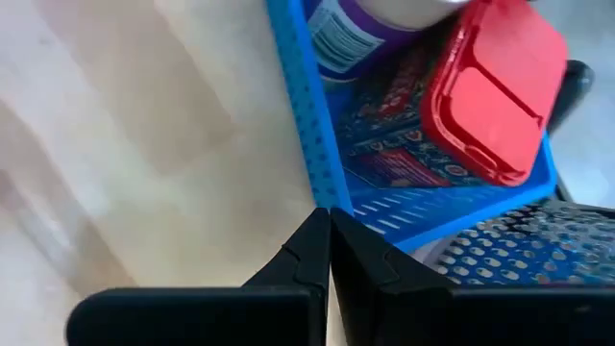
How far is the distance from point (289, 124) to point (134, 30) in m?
0.084

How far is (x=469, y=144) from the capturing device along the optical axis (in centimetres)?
10.2

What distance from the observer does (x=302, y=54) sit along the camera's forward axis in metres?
0.125

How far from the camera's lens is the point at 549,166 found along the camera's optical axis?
154 mm

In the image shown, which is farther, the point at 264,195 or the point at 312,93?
the point at 264,195

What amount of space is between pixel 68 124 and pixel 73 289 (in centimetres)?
6.9

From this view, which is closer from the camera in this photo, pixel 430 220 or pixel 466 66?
pixel 466 66

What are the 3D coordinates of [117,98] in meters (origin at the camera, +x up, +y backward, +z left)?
(0.032, -0.138, 0.084)

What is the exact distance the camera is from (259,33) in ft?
0.532

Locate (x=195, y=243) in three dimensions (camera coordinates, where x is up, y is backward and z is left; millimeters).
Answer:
(-34, -143, 51)

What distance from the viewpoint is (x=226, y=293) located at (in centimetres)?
3.5

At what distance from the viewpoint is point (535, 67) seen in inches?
4.33

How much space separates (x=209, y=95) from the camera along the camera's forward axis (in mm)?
151

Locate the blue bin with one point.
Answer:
(317,144)

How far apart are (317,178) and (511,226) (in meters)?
0.110

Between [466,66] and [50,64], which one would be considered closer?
[466,66]

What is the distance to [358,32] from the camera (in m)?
0.120

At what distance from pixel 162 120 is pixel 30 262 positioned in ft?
0.251
